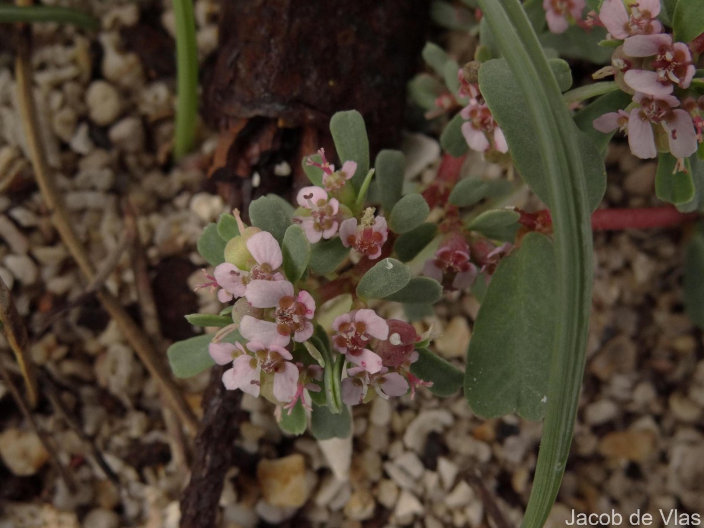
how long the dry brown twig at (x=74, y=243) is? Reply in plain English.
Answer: The span of the dry brown twig at (x=74, y=243) along its longest direction is 2.8 centimeters.
